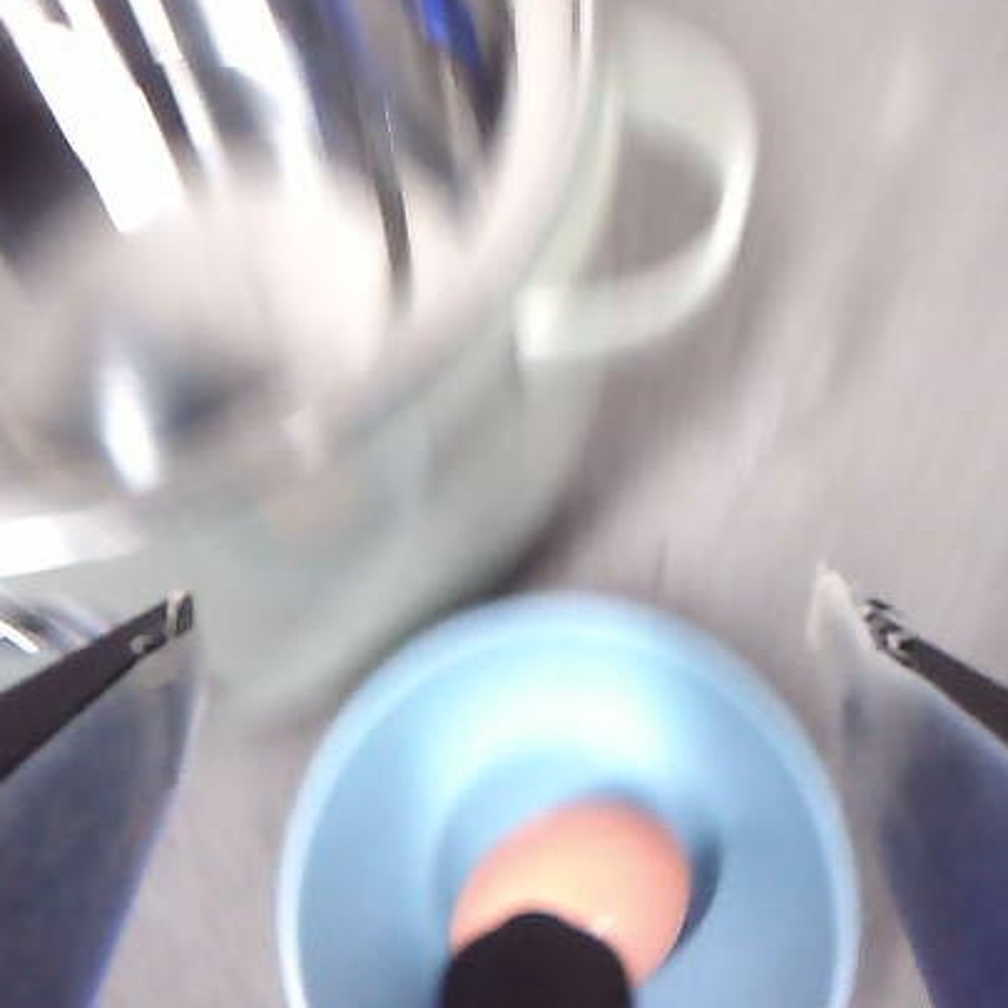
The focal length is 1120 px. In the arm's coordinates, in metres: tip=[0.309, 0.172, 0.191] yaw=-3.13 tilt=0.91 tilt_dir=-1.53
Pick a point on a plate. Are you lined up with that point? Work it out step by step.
Plate: pixel (747, 810)
Where the gripper would land if lowered straight down: (529, 848)
Gap right in the picture ~ 0.053 m
Gap up in the picture ~ 0.009 m
Picture right, in the arm's axes = (cos(yaw), sin(yaw)) = (cos(-3.13), sin(-3.13)) = (-1.000, -0.012)
Picture up, in the arm's axes = (-sin(yaw), cos(yaw)) = (0.012, -1.000)
Move = gap right * picture right + gap up * picture up = 0.053 * (-1.000, -0.012) + 0.009 * (0.012, -1.000) = (-0.053, -0.010) m
Goal = tip + move = (0.309, 0.172) + (-0.053, -0.010) = (0.256, 0.162) m
Length of the move = sqrt((-0.053)**2 + (-0.010)**2) = 0.054 m
Lined up (within 0.02 m)? 0.054 >= 0.02, so no
